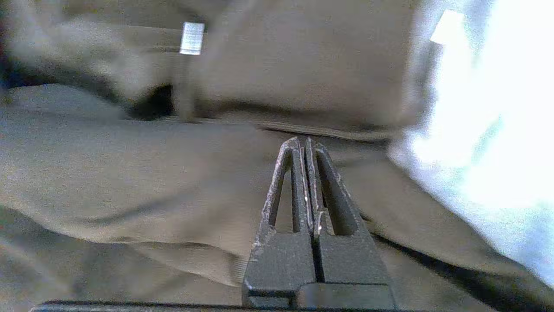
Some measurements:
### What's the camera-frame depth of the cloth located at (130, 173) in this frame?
14.6 cm

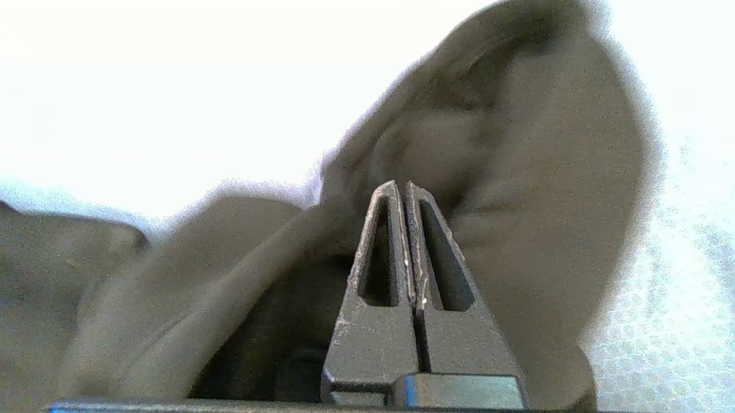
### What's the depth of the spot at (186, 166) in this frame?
24.3 cm

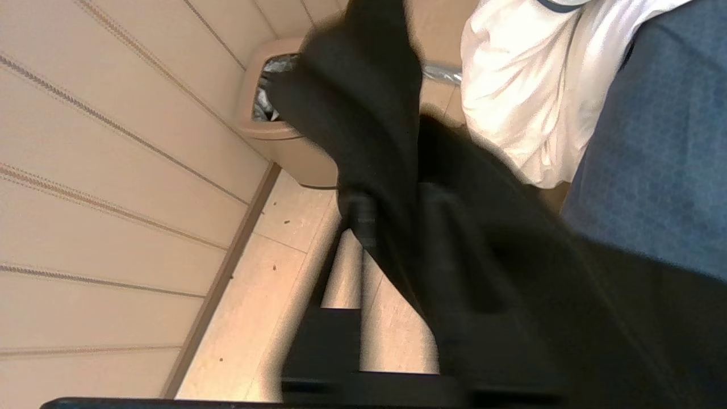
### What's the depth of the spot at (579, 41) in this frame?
39.5 cm

